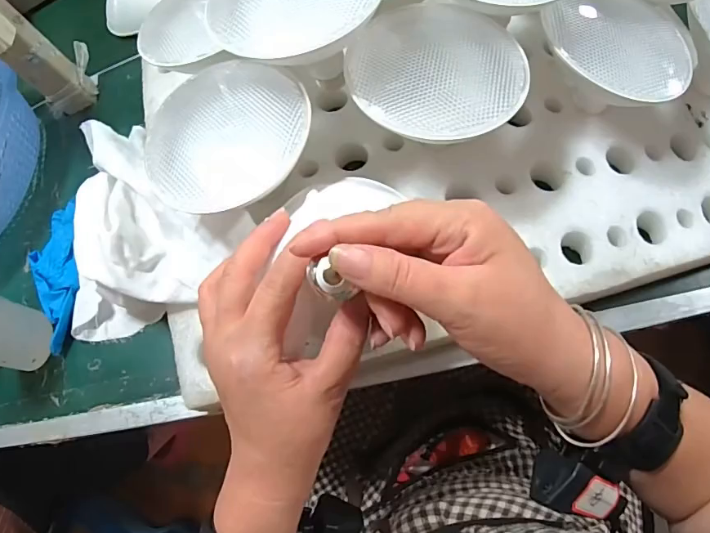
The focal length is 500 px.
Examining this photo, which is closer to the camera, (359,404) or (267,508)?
(267,508)

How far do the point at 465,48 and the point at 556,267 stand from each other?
16.4cm

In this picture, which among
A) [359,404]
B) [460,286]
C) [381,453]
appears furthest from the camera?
[359,404]

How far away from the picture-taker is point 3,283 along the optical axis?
1.467 feet

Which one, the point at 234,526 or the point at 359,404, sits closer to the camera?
the point at 234,526

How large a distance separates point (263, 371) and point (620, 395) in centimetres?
17.6

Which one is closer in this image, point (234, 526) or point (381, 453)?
point (234, 526)

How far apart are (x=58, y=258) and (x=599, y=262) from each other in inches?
18.24

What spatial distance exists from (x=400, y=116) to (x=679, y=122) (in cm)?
26.9

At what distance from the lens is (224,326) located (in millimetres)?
254

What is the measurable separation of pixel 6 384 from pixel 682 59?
26.48 inches

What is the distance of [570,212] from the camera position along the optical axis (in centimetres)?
35.4

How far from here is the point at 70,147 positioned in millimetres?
489

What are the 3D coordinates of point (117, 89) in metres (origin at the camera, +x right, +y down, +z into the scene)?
(-0.262, -0.210, 0.499)

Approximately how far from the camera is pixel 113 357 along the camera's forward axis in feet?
1.332

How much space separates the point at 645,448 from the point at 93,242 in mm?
397

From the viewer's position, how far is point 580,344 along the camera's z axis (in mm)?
211

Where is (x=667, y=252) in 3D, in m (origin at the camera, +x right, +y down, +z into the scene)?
(0.240, -0.020, 0.333)

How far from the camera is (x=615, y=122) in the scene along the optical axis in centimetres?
37.0

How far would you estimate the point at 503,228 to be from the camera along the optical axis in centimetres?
21.5

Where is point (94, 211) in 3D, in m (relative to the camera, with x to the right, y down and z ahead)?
(-0.203, -0.050, 0.358)

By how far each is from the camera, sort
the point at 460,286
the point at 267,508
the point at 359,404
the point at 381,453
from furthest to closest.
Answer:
the point at 359,404
the point at 381,453
the point at 267,508
the point at 460,286

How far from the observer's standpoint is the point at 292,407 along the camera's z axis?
0.238 meters
